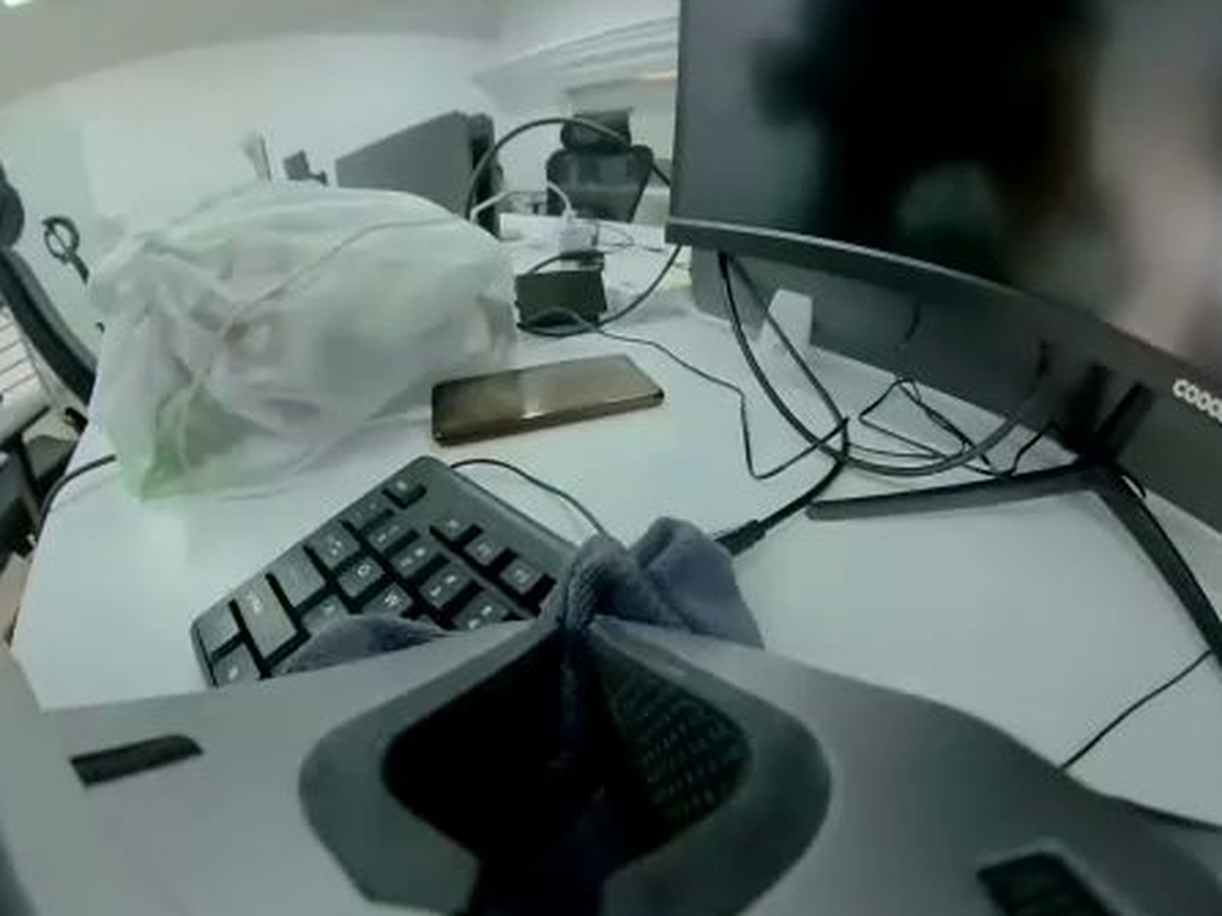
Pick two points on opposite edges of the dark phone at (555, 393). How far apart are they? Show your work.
Real size ≈ 15.0 cm
Edge pixels: (433, 416), (645, 377)
Size in the image = √((645 − 433)² + (416 − 377)²) = 216 px
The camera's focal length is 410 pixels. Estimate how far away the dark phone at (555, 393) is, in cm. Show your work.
Depth = focal length × real size ÷ size in the image = 410 × 15.0 ÷ 216 = 28.5 cm
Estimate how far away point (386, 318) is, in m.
0.236
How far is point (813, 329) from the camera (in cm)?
32.3
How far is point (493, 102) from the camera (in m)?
3.842
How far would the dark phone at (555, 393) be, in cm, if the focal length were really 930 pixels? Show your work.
Depth = focal length × real size ÷ size in the image = 930 × 15.0 ÷ 216 = 64.6 cm
